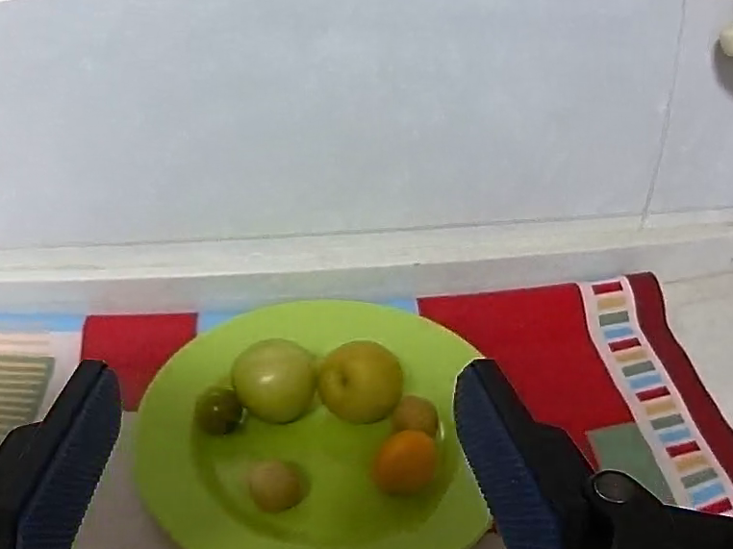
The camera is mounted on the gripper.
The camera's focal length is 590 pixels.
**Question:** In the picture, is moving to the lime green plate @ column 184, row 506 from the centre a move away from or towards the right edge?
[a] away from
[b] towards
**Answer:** [a] away from

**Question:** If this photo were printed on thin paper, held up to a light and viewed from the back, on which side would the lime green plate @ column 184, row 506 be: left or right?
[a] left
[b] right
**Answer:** [b] right

